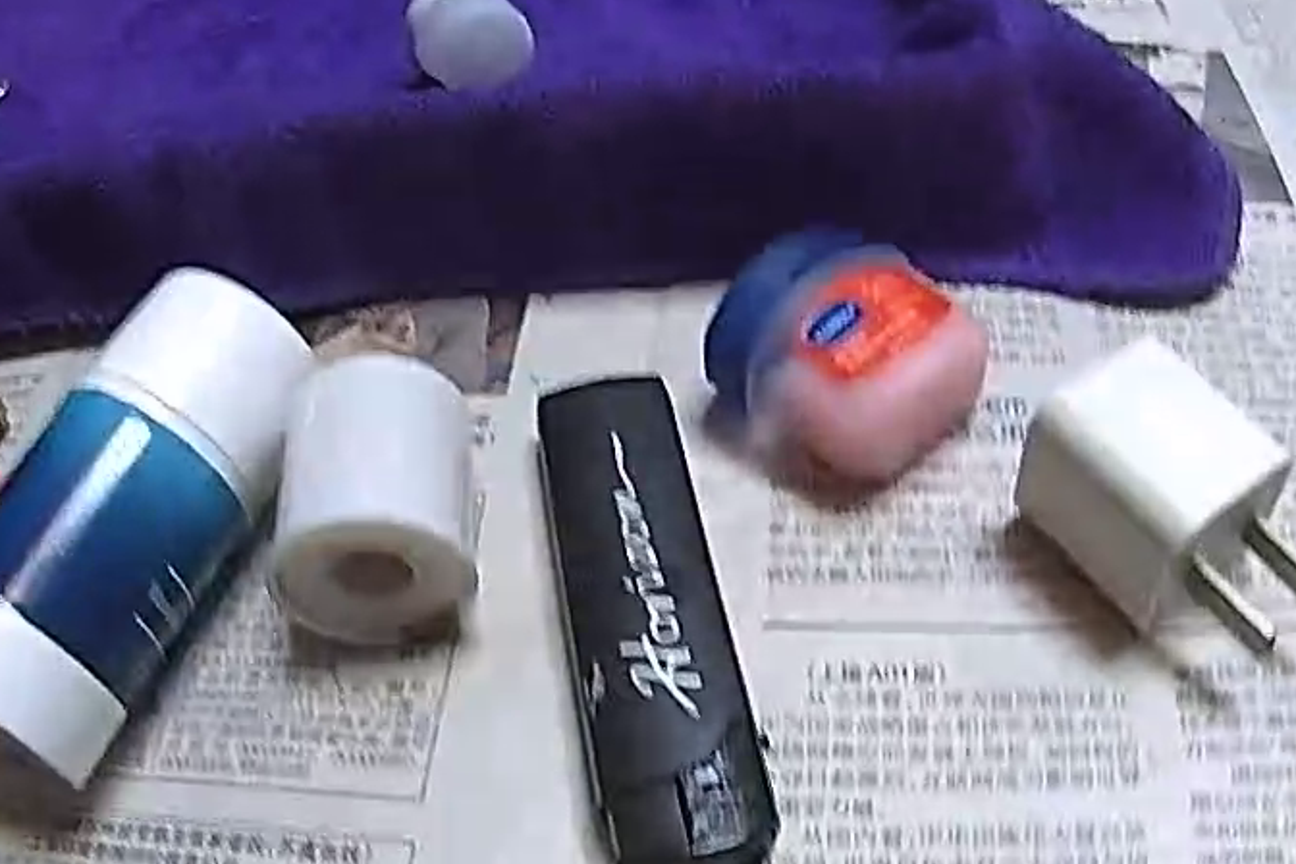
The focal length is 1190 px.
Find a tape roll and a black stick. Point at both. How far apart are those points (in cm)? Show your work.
Tape roll: at (375, 496), depth ≈ 15.1 cm
Black stick: at (654, 641), depth ≈ 15.4 cm
Offset across the image ≈ 4.1 cm
Depth offset = 15.4 - 15.1 = 0.3 cm
Straight-line distance = √(offset across the image² + depth offset²) = √(4.1² + 0.3²) = 4.1 cm
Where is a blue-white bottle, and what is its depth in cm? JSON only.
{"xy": [118, 527], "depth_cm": 15.1}
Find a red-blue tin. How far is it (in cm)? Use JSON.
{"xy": [841, 351], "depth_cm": 17.0}
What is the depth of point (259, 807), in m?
0.156
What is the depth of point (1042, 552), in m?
0.170
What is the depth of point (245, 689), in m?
0.168
